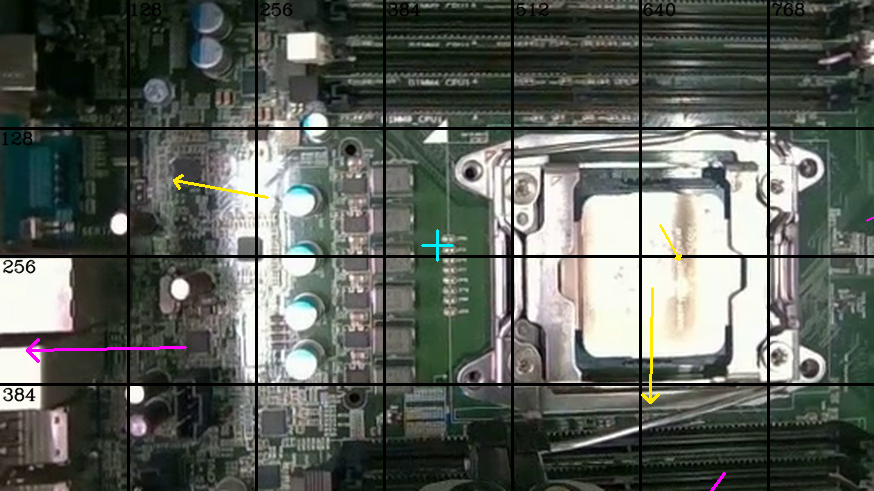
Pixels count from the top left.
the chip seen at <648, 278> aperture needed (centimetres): 4.4
